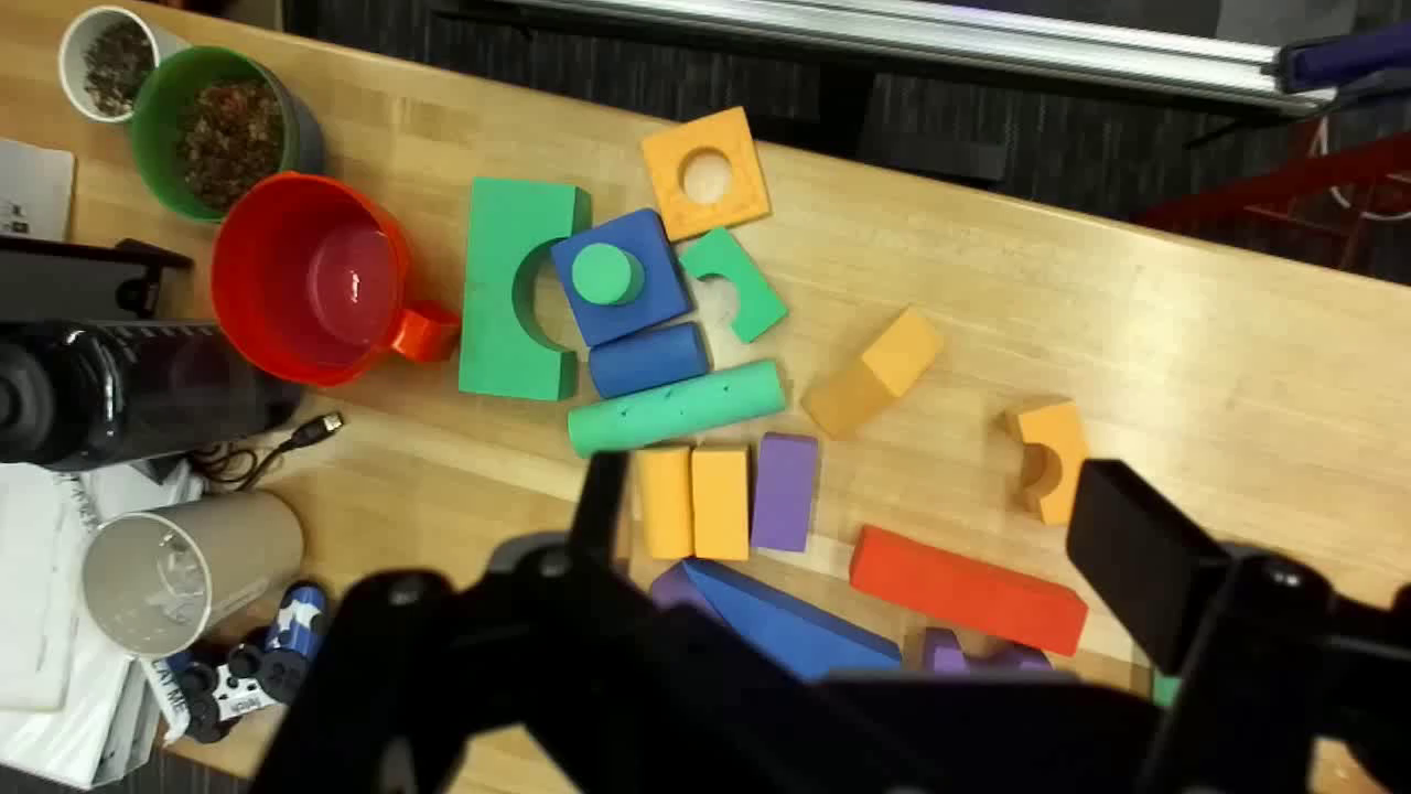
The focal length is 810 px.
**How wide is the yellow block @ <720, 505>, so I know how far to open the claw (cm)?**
3.2 cm

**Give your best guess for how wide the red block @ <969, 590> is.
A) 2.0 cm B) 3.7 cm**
B

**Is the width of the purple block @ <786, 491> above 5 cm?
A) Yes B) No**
B

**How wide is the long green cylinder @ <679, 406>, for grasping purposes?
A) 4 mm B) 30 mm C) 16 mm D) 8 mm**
B

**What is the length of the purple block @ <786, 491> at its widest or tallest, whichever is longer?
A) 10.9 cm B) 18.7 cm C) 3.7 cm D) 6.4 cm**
D

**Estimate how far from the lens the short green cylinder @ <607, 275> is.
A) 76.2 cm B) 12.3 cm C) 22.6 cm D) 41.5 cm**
D

